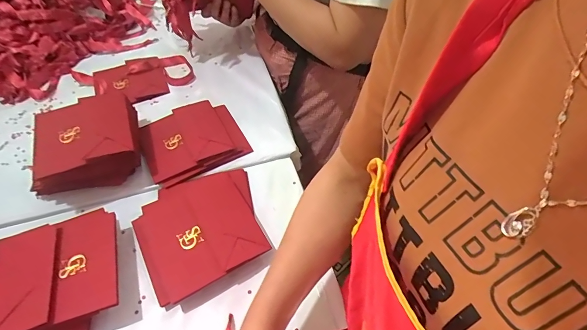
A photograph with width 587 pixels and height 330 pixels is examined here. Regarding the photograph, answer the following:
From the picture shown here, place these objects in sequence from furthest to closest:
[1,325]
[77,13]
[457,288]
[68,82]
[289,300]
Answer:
[77,13] > [68,82] > [1,325] > [289,300] > [457,288]

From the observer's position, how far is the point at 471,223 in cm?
16.2

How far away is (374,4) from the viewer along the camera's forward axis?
50.6 cm

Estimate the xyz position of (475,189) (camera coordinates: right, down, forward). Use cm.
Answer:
(8.5, 1.1, 16.2)

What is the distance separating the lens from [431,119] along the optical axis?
190 millimetres

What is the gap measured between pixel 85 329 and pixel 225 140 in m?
0.33

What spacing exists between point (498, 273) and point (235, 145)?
1.584 feet

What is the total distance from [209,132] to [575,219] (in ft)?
1.78

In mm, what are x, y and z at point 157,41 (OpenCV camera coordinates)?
(-334, -305, 853)

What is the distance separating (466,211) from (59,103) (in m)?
0.79

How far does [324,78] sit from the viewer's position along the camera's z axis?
70.2 cm

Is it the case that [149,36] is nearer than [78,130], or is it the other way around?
[78,130]

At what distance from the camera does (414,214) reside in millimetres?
183

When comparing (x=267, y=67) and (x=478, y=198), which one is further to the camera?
(x=267, y=67)

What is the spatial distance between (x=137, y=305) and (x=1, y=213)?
0.978 ft

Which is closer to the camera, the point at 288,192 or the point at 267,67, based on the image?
the point at 288,192

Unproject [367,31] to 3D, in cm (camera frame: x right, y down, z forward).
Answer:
(12.5, -22.5, 58.5)

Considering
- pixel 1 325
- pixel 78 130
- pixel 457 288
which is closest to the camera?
pixel 457 288

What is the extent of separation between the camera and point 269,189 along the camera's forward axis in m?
0.55

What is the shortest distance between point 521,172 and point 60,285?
0.49 metres

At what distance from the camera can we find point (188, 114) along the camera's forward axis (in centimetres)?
64.6

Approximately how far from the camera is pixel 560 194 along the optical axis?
138 mm

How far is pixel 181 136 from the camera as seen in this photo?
60.6 centimetres
